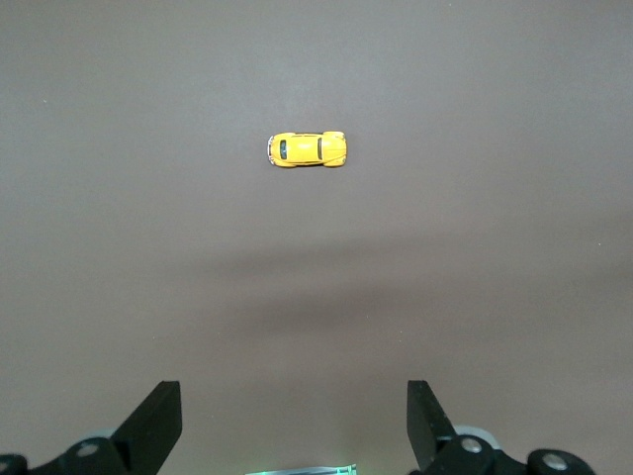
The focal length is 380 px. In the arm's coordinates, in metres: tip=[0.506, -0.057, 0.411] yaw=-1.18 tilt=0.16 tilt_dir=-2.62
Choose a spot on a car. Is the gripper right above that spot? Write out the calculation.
Car: at (308, 150)
Going straight down, the gripper lands at: (306, 216)
Error right in the image ~ 0.004 m
Error up in the image ~ 0.094 m
Image right, in the arm's axes = (cos(yaw), sin(yaw)) = (cos(-1.18), sin(-1.18)) = (0.381, -0.925)
Image up, in the arm's axes = (-sin(yaw), cos(yaw)) = (0.925, 0.381)
Move = error right * image right + error up * image up = 0.004 * (0.381, -0.925) + 0.094 * (0.925, 0.381) = (0.088, 0.032) m
Goal = tip + move = (0.506, -0.057) + (0.088, 0.032) = (0.594, -0.025) m
Length of the move = sqrt(0.088**2 + 0.032**2) = 0.094 m
Lined up (within 0.02 m)? 0.094 >= 0.02, so no
